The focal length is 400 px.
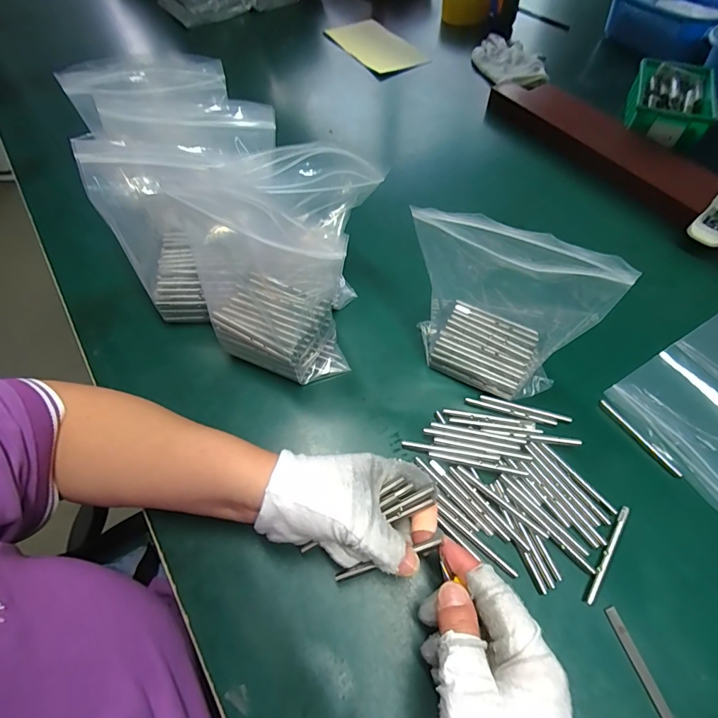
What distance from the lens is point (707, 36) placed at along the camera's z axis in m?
0.552

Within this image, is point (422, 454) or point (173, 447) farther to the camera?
point (422, 454)

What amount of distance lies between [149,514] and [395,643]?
0.653 ft

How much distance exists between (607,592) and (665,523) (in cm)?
7.3

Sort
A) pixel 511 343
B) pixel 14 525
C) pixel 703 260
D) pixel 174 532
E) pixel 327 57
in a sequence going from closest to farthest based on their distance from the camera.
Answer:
1. pixel 14 525
2. pixel 174 532
3. pixel 511 343
4. pixel 703 260
5. pixel 327 57

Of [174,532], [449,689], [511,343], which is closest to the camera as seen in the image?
[449,689]

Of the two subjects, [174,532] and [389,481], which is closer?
[389,481]

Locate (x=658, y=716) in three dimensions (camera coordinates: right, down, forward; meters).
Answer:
(0.186, 0.221, 0.248)

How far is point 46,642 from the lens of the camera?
0.670 feet

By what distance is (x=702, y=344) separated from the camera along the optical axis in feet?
1.250

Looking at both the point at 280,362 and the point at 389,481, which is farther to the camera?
the point at 280,362

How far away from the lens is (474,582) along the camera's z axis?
234 mm

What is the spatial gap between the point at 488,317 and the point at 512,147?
37.1cm

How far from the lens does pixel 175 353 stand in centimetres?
40.8

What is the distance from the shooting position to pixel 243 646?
0.891 ft

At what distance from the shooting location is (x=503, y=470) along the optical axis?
317mm

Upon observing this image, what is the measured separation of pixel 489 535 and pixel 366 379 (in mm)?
164

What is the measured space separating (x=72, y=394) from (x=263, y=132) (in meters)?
0.267

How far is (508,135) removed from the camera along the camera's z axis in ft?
1.932

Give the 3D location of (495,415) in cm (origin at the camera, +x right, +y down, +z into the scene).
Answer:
(11.9, 4.9, 34.7)

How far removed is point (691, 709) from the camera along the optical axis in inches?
9.75

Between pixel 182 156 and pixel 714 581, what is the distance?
0.512m

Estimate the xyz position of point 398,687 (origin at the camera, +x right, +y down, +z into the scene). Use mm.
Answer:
(25, 209, 258)
